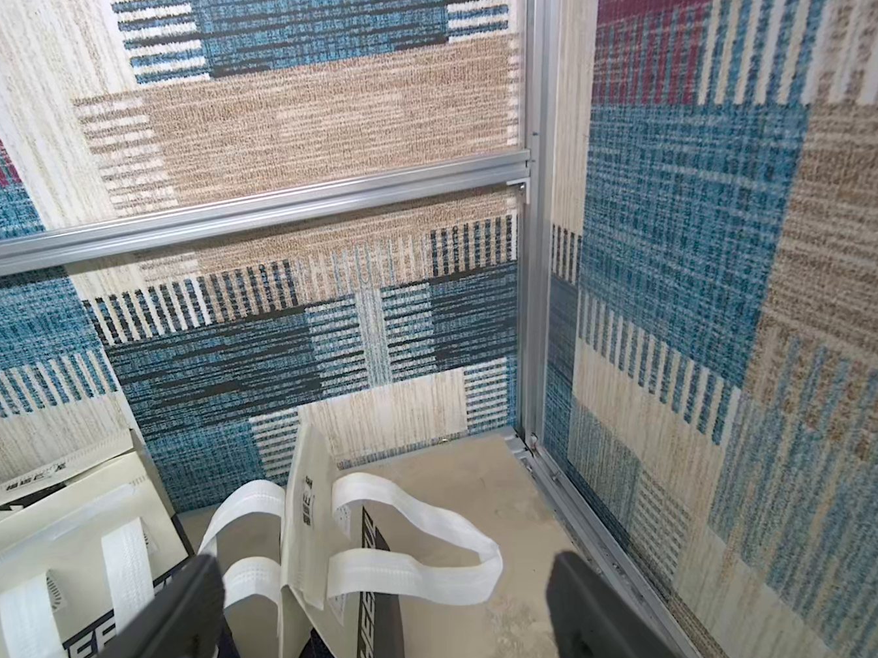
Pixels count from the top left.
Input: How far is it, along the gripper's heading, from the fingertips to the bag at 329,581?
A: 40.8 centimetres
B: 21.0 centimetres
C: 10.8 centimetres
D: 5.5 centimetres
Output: C
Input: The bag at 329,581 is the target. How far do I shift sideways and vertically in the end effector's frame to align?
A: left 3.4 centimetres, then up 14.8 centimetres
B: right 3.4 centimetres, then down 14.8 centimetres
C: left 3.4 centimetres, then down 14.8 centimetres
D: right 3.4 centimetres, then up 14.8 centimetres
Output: C
